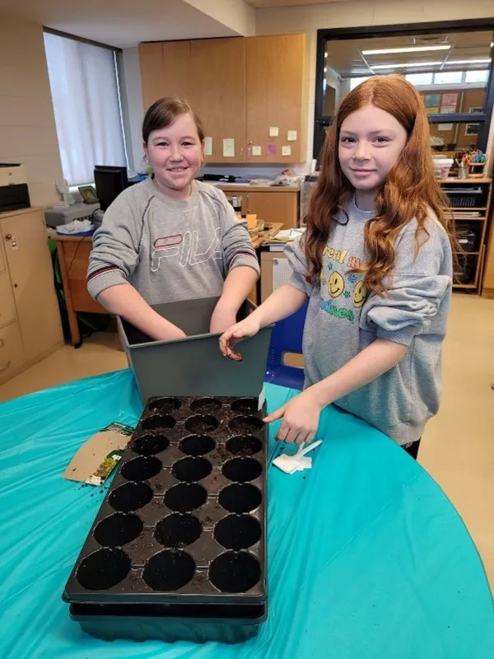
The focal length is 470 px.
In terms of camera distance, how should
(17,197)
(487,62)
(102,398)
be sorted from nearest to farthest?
(102,398)
(17,197)
(487,62)

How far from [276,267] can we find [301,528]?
7.67 feet

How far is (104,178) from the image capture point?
3156 mm

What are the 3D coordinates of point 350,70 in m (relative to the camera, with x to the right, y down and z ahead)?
(1.07, -2.69, 4.89)

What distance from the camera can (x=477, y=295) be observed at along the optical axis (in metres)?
4.29

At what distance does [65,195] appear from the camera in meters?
3.88

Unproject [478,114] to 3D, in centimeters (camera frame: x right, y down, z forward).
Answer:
(212, -197, 432)

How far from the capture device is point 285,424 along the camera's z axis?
87 cm

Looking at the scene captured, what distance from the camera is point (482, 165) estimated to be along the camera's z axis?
431cm

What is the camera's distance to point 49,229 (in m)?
3.48

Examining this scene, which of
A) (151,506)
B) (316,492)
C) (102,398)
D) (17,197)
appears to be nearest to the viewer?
(151,506)

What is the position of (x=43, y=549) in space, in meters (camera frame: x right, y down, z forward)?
(-0.33, 0.36, 0.76)

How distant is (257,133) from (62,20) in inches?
72.7

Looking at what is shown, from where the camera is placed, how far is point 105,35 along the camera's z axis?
13.8 ft

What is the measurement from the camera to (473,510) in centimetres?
183

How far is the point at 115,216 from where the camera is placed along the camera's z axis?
51.4 inches

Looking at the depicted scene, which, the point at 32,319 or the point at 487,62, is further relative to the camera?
the point at 487,62

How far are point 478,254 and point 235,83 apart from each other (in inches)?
107

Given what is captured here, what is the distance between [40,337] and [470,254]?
363 centimetres

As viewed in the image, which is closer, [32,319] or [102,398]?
[102,398]

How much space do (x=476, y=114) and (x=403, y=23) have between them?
3.48 ft

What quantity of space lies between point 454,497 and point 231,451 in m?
1.46

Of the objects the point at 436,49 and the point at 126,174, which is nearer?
the point at 126,174
